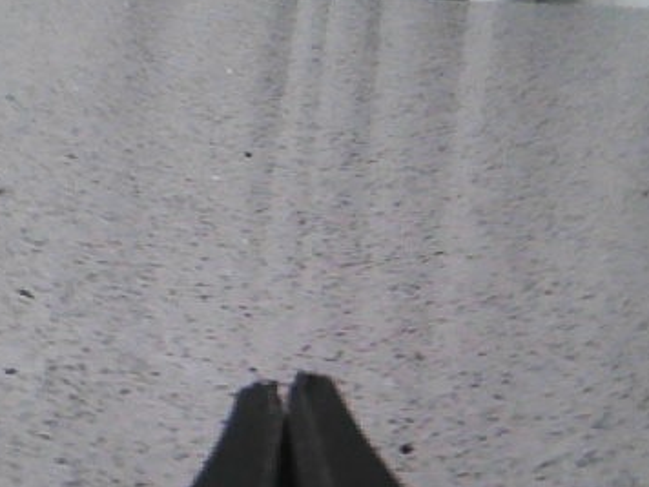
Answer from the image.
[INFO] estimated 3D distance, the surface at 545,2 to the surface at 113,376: 48 cm
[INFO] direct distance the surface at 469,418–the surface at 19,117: 25 cm
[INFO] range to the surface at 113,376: 24 cm
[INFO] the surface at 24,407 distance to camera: 23 cm
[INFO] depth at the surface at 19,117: 39 cm
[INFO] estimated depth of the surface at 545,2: 63 cm
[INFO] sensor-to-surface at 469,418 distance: 23 cm
